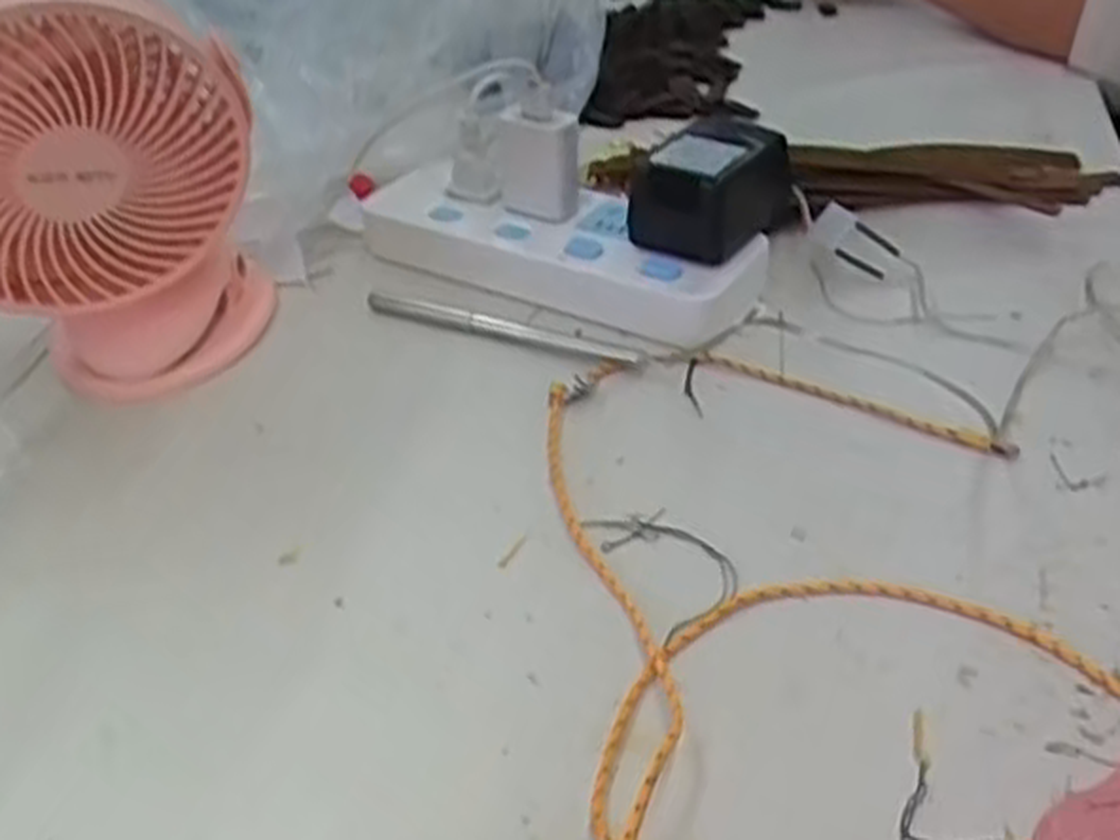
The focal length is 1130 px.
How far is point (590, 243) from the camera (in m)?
0.541
